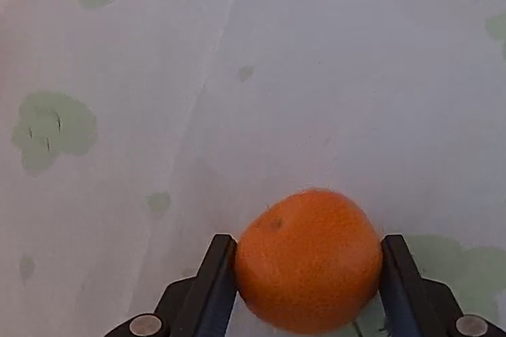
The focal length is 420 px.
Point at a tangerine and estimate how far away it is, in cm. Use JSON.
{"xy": [306, 265], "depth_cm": 9.1}
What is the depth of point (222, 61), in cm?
17.4
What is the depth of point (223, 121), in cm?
16.2
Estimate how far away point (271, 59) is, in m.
0.17
